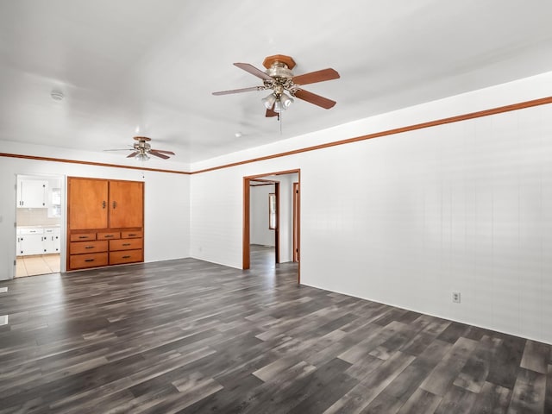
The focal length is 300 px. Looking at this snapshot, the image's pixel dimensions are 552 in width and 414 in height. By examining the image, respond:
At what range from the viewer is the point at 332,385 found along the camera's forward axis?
229 centimetres

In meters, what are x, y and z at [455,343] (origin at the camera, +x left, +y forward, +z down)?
(-1.82, 3.01, 1.39)

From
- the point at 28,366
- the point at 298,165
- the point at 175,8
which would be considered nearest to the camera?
the point at 175,8

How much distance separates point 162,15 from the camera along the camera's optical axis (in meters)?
2.15

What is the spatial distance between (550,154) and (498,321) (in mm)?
1861

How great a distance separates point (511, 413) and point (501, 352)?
3.33 feet

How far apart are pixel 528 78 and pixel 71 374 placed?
205 inches

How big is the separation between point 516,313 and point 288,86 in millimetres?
3405

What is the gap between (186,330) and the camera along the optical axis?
3316 millimetres

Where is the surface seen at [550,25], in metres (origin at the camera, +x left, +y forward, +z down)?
(-2.11, 2.28, -1.39)

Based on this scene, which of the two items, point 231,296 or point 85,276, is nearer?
point 231,296

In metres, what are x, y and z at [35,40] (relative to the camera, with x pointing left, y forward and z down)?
(2.00, 2.47, -1.38)

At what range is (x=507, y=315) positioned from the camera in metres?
3.26

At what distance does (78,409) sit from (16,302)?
134 inches

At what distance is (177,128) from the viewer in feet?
16.9

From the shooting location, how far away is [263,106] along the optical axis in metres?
4.05

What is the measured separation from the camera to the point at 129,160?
755 centimetres

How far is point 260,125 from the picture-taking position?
496 centimetres

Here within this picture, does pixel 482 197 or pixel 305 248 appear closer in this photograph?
pixel 482 197

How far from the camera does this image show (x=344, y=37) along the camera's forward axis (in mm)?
2428

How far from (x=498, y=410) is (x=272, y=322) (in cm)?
219

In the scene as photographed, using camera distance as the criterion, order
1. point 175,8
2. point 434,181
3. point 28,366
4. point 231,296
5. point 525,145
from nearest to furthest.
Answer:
1. point 175,8
2. point 28,366
3. point 525,145
4. point 434,181
5. point 231,296

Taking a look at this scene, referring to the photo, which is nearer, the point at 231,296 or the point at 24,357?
the point at 24,357
